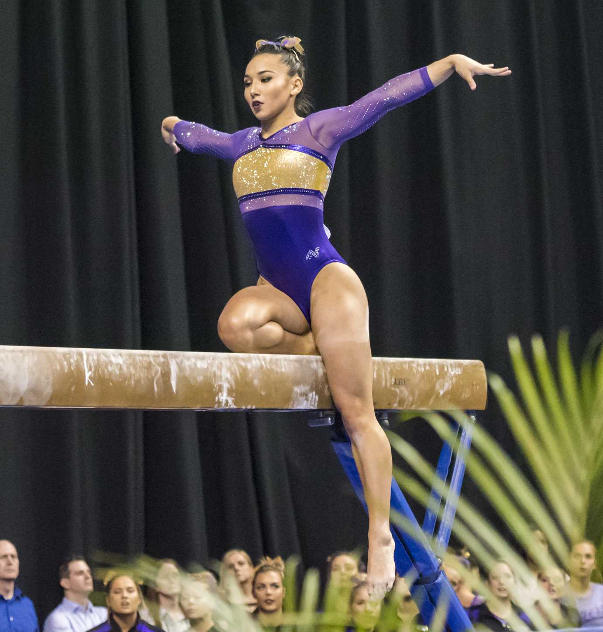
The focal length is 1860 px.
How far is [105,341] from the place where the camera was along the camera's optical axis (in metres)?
8.89

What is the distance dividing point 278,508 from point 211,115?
2.11 metres

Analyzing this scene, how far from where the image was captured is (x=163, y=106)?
370 inches

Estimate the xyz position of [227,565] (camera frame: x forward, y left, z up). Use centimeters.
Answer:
(832, 33, -112)

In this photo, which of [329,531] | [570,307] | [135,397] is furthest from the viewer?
[570,307]

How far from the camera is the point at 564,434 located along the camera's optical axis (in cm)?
807

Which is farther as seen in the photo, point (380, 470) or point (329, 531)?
point (329, 531)

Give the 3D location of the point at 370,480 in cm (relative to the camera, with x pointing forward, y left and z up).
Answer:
(477, -18, -42)

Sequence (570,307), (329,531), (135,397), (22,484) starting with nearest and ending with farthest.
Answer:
(135,397), (22,484), (329,531), (570,307)

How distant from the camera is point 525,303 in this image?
11.8 meters

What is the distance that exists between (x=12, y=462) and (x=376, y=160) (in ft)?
11.3

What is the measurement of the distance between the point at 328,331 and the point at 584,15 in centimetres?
838

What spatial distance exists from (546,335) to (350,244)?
1.58 m

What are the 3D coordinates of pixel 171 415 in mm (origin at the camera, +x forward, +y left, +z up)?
(9000, 629, -484)

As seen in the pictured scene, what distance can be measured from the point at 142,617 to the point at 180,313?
199 cm

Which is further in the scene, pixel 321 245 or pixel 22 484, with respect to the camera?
pixel 22 484

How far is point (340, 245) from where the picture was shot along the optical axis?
10625mm

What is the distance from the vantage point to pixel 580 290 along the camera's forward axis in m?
12.3

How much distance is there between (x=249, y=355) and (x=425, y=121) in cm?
685

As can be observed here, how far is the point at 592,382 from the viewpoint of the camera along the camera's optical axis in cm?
1108

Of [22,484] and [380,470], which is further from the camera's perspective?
[22,484]

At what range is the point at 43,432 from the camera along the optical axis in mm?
8656

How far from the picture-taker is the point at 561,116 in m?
12.4
